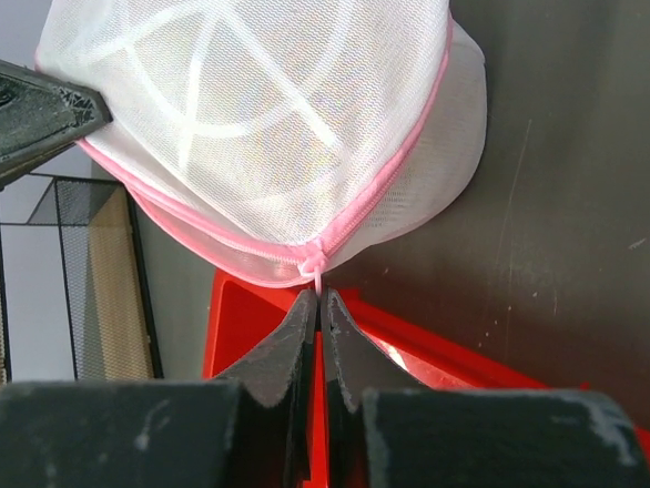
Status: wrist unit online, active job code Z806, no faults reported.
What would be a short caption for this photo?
Gripper pulling a mesh bag's pink zip
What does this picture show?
A dark gripper holds the pull of a pink zip on a white mesh bag, with a red container below and a dark grey surface behind.
So is the spot at pixel 530,135 further from the camera than 100 millimetres, would you say? (Y/N)
Y
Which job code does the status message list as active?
The active job code is Z806.
dist the spot at pixel 180,115 to the bag @ 265,103? A rough figure will do.
about 35 millimetres
Where along the depth axis is the bag @ 265,103, counting from the camera? A rough figure will do.
about 153 millimetres
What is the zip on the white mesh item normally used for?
Opening and closing it
